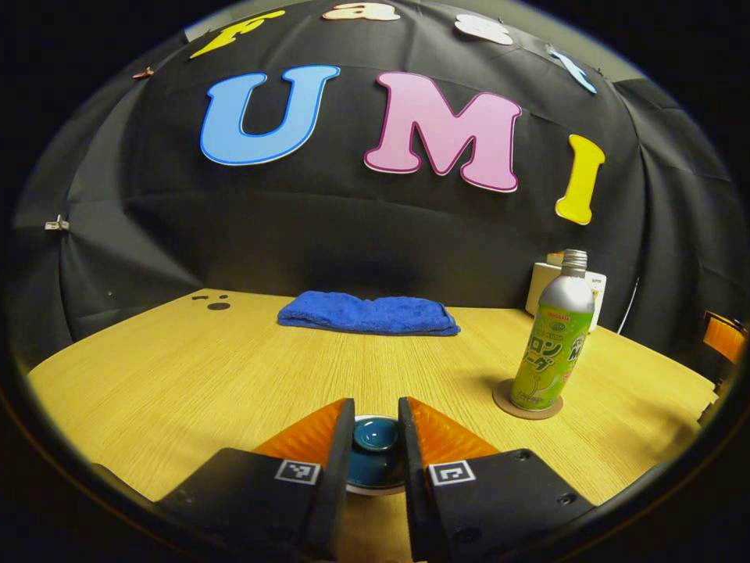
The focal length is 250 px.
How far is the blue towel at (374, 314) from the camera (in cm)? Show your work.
True span ≈ 33.6 cm
Opposite edges: (282, 309), (454, 319)
Apparent span = √((454 - 282)² + (319 - 309)²) = 172 px
Distance = focal length · true span / apparent span = 250 · 33.6 / 172 = 48.8 cm
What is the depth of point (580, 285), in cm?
18.1
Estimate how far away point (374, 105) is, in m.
0.436
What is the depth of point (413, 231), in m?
0.574
